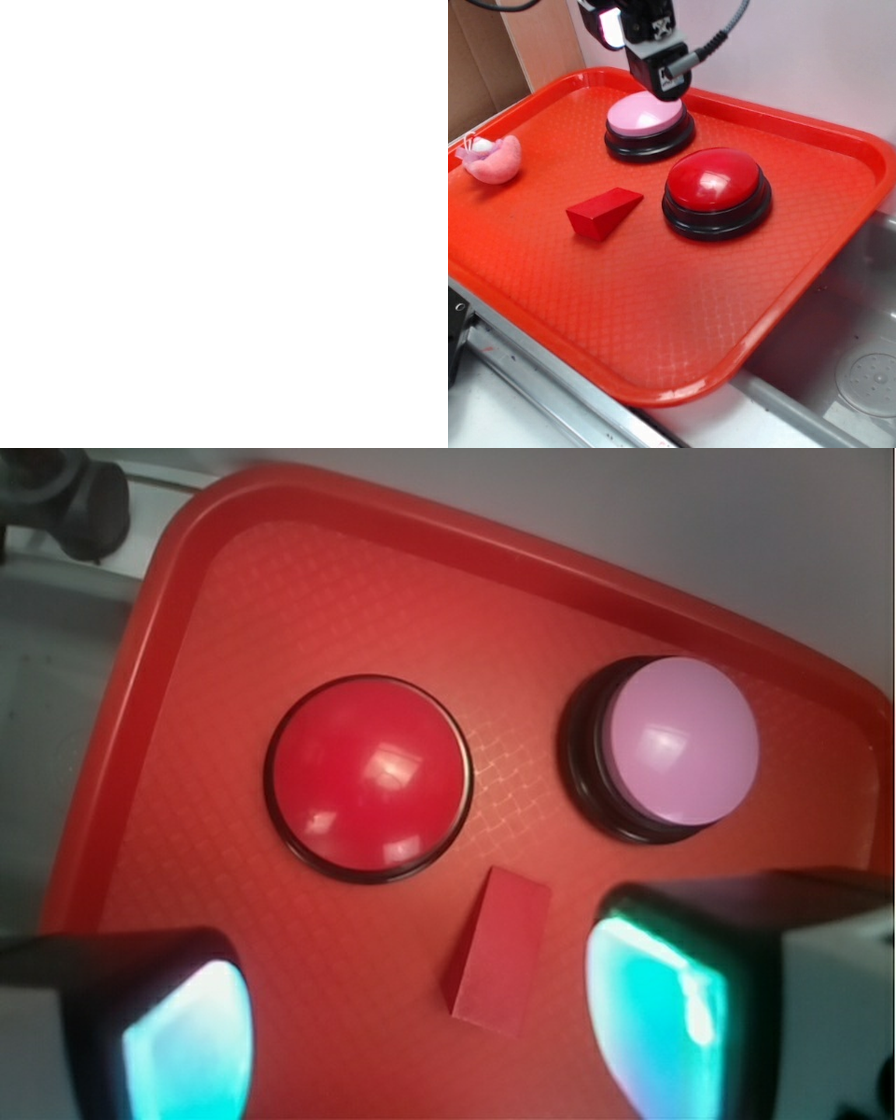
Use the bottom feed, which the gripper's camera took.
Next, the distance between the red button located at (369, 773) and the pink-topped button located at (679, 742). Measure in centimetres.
12.6
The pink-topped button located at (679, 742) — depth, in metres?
0.185
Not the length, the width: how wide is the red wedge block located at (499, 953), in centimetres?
3.3
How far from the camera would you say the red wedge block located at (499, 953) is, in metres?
0.188
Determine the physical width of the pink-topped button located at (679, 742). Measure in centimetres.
8.2
